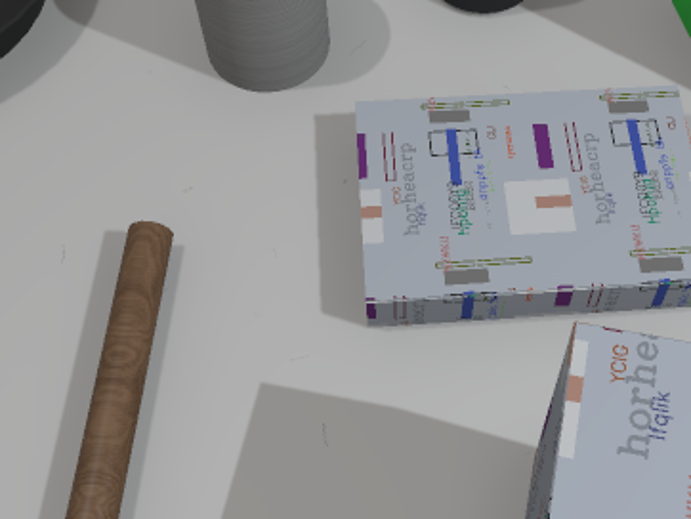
- the book @ (531, 207) z distance from camera: 61.3 cm
- the mug @ (268, 4) distance from viewpoint: 62.8 cm
- est. distance the box @ (625, 491) to the point at (428, 260): 22.5 cm
